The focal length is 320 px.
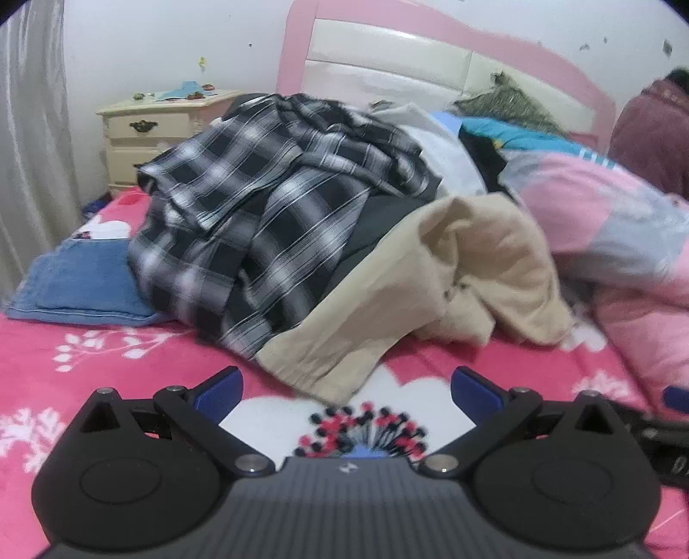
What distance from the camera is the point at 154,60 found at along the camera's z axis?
1.03m

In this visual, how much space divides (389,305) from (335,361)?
0.230 ft

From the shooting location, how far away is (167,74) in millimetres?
1098

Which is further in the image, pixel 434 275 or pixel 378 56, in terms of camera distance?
pixel 378 56

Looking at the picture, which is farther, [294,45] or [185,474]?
[294,45]

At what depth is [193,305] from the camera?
0.28 metres

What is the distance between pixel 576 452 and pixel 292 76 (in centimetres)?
142.3

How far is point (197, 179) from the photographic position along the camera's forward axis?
30.0 cm

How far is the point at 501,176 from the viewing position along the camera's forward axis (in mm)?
505

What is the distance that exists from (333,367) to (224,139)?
27.9 cm

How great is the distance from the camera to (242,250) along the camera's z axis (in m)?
0.29

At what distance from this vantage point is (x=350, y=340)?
28.4cm

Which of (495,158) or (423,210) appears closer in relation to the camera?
(423,210)

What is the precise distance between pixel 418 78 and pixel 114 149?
132.0 centimetres

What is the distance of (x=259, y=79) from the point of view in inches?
45.60

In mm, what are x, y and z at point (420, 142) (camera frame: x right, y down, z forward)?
(110, -231, 442)

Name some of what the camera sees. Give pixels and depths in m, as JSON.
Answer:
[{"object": "bed", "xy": [107, 357], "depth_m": 0.267}, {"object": "nightstand", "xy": [150, 133], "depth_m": 0.965}, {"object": "headboard", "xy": [387, 56], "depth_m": 0.986}, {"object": "towel", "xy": [82, 280], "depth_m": 0.321}]

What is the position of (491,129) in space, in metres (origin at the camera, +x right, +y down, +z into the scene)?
(0.315, -0.364, 0.589)
